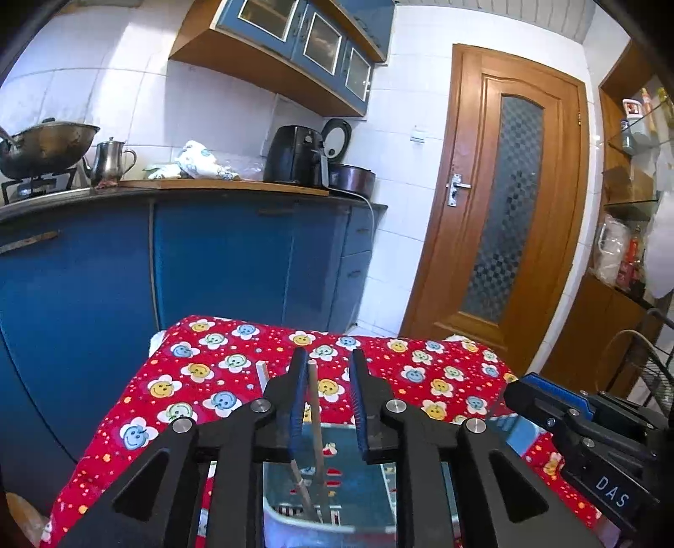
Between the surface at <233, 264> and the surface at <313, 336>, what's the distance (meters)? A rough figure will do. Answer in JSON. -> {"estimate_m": 0.36}
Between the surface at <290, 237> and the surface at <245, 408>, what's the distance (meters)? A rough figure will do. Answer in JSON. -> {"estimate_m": 0.78}
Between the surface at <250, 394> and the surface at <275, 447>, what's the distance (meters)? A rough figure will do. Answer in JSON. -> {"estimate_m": 0.23}
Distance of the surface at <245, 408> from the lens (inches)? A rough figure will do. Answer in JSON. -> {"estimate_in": 3}
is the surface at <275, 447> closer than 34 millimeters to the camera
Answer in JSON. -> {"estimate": false}
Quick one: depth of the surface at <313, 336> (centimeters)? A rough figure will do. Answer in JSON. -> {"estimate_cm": 41}
